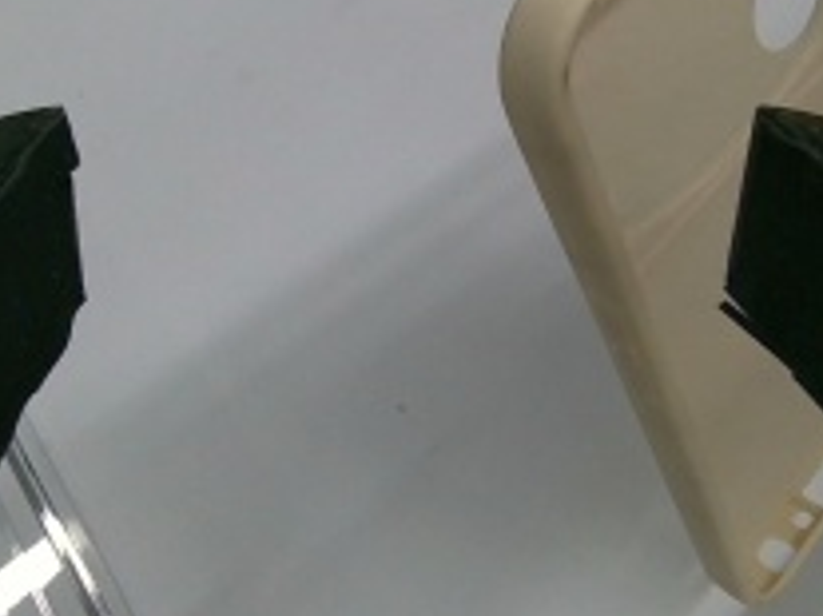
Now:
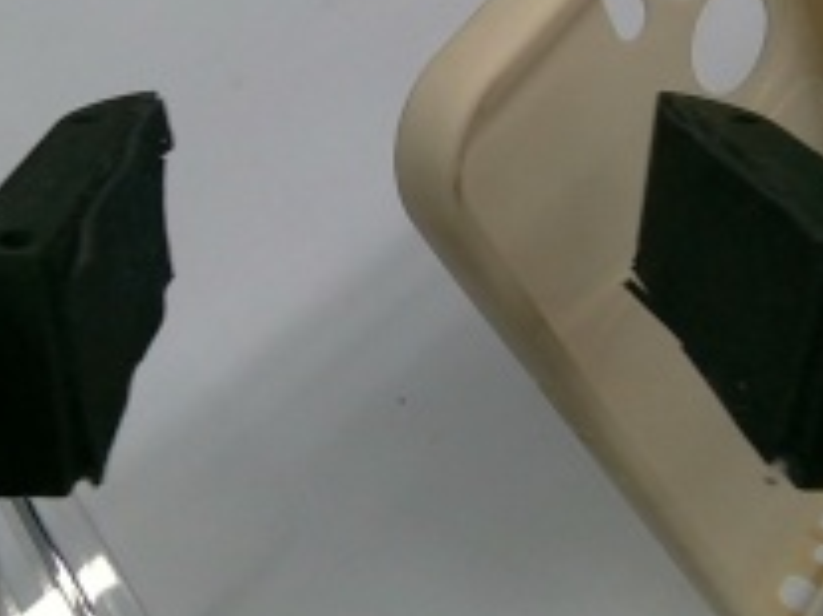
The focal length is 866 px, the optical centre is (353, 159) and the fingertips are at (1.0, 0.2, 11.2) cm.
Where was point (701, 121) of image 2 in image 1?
[813, 137]
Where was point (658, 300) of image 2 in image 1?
[759, 324]
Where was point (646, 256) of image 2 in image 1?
[741, 275]
